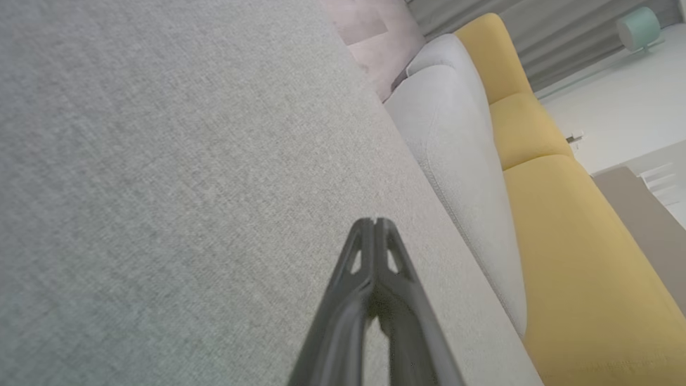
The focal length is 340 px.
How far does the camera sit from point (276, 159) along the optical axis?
19.3cm

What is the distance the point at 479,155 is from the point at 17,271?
36.86 inches

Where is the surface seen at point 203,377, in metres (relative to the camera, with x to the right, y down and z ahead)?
(-0.050, 0.067, 0.125)

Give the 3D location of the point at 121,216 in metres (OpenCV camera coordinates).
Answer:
(-0.077, 0.008, 0.123)

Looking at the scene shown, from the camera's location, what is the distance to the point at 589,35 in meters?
2.868

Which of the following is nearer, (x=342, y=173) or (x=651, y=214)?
(x=342, y=173)

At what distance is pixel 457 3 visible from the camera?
10.136 feet

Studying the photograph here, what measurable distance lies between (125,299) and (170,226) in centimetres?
3.0

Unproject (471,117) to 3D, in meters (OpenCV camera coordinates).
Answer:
(0.429, -0.251, 1.111)

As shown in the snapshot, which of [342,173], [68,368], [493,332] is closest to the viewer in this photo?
[68,368]

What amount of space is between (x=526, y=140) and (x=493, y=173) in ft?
3.029

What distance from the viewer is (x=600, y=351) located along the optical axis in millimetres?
682

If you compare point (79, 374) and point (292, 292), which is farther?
point (292, 292)

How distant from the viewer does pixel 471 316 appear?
1.088 ft

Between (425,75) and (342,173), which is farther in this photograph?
(425,75)

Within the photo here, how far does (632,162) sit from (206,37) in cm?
208.1

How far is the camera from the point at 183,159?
0.150m

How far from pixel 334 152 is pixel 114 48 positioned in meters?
0.136

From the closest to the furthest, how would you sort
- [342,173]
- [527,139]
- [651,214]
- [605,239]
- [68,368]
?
[68,368] → [342,173] → [605,239] → [651,214] → [527,139]

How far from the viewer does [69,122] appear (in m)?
0.122

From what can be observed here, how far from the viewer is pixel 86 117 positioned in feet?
0.416

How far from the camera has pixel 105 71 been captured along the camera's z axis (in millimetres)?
138

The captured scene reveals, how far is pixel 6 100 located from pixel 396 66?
2069 mm
